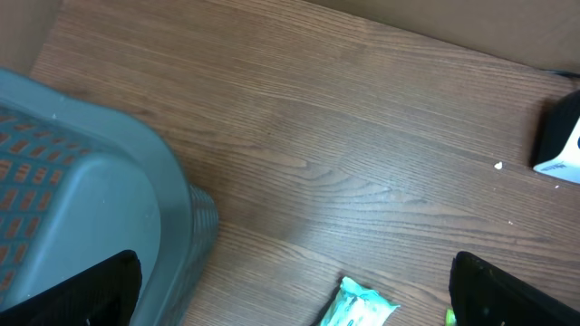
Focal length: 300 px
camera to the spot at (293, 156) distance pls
Looks like 45 cm.
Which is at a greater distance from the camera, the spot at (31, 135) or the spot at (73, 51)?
The farther one is the spot at (73, 51).
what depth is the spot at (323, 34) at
48 cm from the camera.
